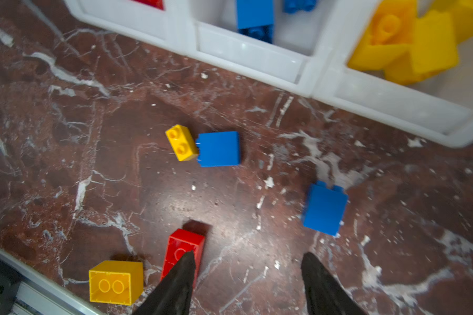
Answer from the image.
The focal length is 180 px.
In this image, is the yellow brick near [116, 278] less than 0.1 meters from the tips of the fingers?
no
For the blue plastic lego brick near [218, 146], what's the left/right correction for the gripper (m)?
left by 0.030 meters
What is the forward (approach-axis) distance from the jaw tips to the blue plastic lego brick near [218, 146] (m)?
0.099 meters
In the wrist cam view, is the blue plastic lego brick near [218, 146] up or down from where the gripper points, and by how much (m)?
up by 0.019 meters
